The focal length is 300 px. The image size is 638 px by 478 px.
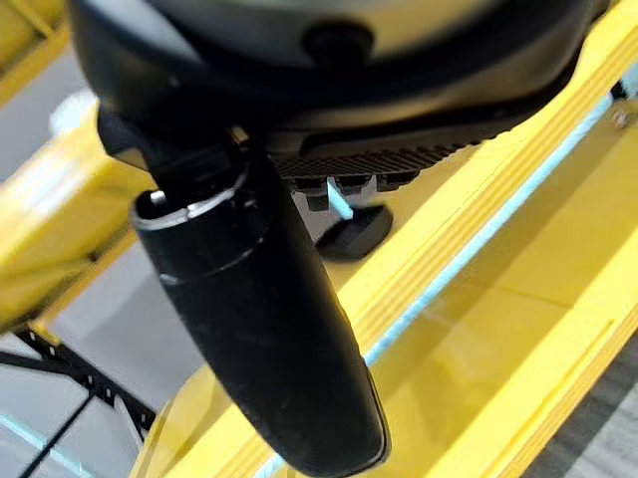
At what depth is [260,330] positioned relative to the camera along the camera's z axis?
0.07 m

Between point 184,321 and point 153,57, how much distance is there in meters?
0.05

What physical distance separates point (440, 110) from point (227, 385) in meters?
0.08

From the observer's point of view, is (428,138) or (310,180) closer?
(428,138)

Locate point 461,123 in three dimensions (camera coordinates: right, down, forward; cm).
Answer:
(2.8, -2.5, 6.0)

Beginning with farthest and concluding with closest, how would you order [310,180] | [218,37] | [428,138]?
[310,180] → [428,138] → [218,37]

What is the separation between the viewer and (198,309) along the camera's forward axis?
0.06 metres

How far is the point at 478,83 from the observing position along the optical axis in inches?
2.03

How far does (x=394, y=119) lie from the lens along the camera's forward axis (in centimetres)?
5.6

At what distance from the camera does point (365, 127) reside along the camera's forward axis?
0.192ft

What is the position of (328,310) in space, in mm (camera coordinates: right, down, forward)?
(2, 15, 73)

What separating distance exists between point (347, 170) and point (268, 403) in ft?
0.21

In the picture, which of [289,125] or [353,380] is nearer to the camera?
[289,125]

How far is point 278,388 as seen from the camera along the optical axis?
0.239 ft

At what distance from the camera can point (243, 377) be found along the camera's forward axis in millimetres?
71

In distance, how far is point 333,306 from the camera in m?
0.07

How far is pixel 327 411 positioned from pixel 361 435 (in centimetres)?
1.5

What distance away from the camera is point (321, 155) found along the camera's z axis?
7.0 centimetres

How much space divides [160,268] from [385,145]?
55 millimetres

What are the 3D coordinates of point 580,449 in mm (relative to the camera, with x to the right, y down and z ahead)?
(456, 350, 515)

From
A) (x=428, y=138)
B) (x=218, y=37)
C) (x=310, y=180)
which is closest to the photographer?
(x=218, y=37)

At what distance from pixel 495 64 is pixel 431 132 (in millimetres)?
16

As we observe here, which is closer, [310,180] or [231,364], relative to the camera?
[231,364]
